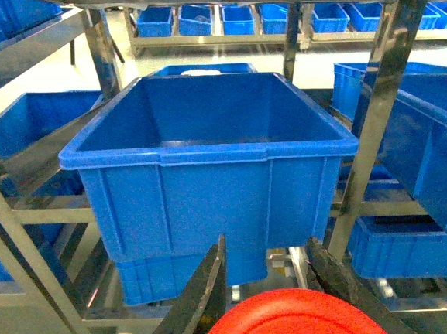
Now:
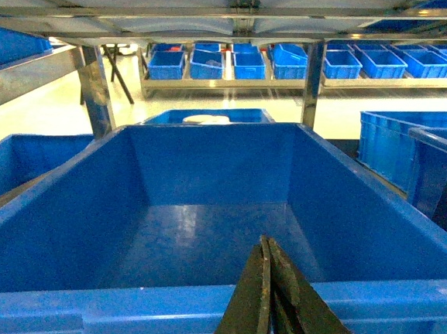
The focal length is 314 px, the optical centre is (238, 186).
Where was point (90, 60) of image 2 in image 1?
[96, 21]
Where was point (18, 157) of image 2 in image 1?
[33, 113]
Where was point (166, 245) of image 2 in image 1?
hidden
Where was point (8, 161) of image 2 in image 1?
[27, 117]
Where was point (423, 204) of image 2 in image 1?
hidden
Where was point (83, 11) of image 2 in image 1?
out of view
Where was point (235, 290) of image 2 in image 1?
on the gripper
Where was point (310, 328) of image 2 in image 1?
on the gripper
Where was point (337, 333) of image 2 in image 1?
on the gripper
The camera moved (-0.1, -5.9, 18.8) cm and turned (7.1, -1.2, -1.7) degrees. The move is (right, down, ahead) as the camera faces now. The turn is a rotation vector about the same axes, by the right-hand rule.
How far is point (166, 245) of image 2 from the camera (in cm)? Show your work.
Same point in image 1: hidden, so can't triangulate
Estimated depth ~ 52.3 cm
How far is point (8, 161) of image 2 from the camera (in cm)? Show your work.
Same point in image 1: (27, 117)
Lens distortion: small
With the camera's turn undone = (27, 117) rotated by (-7.1, 1.2, 1.7) degrees = (42, 152)
Disparity in x = 42 - 8 = 34 px
Pixels from centre = 42 - 238 = -196 px
Depth = (focal length * move right - pixels from centre * move ahead) / disparity = (314 * (-0.1) - (-196) * 18.8) / 34 = (-31.4 - (-3684.8)) / 34 = 3653.4 / 34 = 107.5 cm
